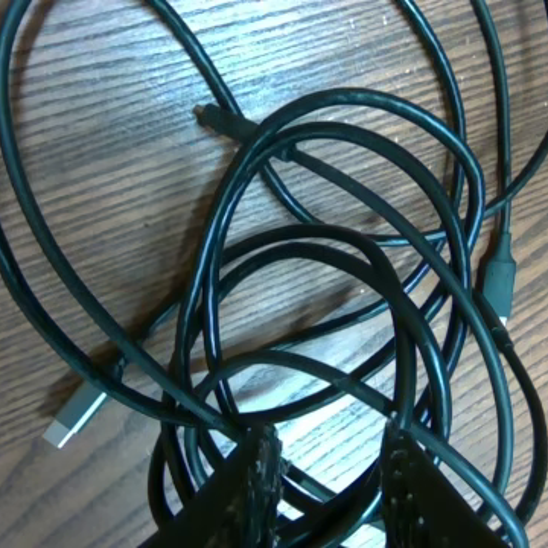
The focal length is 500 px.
[request] Measure the sideways offset of the small plug @ (500, 264) from the jaws. Report lengths in inches.
[reply] 2.8 inches right
[request] How far away from the viewer does the small plug @ (500, 264) sit, in inches?
[reply] ~8.4 inches
